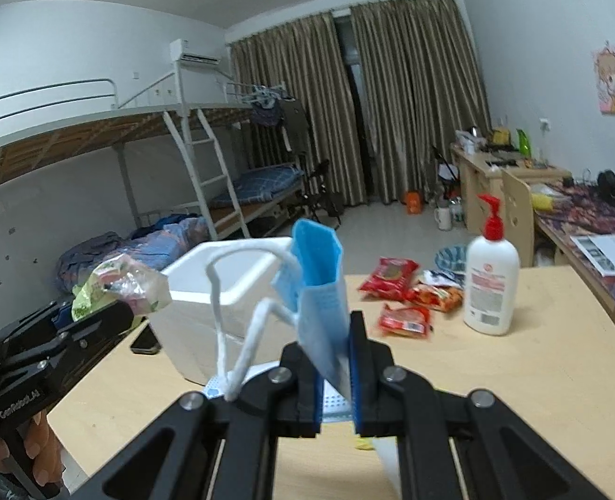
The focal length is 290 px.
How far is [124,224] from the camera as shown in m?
2.286

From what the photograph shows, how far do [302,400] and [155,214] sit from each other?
9.321 feet

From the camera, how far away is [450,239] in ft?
7.523

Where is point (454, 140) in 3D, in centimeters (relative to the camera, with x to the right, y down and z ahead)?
(173.7, -131.9, 295.3)

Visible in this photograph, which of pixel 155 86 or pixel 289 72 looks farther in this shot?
pixel 289 72

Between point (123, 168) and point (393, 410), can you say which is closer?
point (393, 410)

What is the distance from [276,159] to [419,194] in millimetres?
1996

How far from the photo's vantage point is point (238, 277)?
45.6cm

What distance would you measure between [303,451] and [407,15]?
12.967 ft

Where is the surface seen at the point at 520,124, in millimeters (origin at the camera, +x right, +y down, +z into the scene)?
(1746, -1055, 1752)

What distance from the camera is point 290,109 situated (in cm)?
318.8

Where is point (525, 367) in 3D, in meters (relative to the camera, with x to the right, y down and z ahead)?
(0.271, 0.153, 0.265)

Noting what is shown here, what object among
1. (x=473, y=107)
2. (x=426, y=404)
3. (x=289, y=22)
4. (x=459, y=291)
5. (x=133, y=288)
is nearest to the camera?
(x=426, y=404)

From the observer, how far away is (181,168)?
2.929 metres

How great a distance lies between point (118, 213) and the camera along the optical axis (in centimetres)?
222.1

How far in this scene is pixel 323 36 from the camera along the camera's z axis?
9.690 feet

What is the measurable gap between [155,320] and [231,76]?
4.278 m

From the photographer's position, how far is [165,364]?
0.433m

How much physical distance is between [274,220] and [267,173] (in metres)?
0.729

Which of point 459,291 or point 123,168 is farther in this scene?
point 123,168

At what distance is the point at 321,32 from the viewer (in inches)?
115.40

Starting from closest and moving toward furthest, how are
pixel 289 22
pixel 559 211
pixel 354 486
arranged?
pixel 354 486 → pixel 559 211 → pixel 289 22

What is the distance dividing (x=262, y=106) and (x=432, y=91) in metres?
1.991
